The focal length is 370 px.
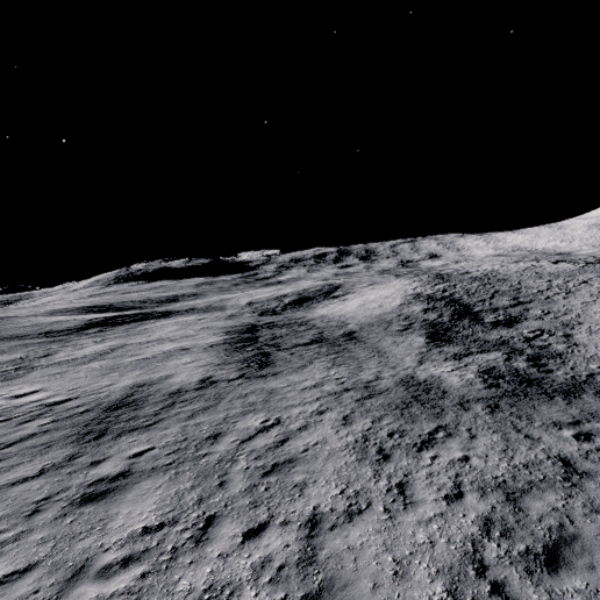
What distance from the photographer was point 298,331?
28.2 metres

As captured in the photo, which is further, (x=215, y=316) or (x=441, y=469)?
(x=215, y=316)

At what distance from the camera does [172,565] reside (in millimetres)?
6198

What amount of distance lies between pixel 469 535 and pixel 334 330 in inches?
850

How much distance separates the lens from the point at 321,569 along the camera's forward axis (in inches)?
233

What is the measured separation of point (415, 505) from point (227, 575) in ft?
12.7

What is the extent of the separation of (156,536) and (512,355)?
1891cm

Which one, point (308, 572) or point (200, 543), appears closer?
point (308, 572)

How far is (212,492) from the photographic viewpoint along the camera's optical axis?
835 centimetres

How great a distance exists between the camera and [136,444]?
36.5 ft

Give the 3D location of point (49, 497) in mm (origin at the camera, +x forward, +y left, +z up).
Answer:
(8598, 5972, -4720)

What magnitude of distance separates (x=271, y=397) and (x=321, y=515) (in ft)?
24.8

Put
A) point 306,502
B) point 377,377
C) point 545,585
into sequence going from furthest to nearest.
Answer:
1. point 377,377
2. point 306,502
3. point 545,585

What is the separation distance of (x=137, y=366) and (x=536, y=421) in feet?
62.2

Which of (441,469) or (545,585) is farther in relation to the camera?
(441,469)

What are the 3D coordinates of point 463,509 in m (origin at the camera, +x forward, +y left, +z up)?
(7.19, -3.21, -4.16)

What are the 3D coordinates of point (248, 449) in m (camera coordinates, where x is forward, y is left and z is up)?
(10.34, 1.47, -4.26)

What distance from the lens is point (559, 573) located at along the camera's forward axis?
18.3 feet

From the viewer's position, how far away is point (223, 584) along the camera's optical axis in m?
5.73

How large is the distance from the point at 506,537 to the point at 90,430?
12.5m

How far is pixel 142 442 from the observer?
11.3 m

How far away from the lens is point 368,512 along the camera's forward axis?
7.28 meters

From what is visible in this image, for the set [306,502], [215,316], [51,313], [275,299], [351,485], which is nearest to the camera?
[306,502]
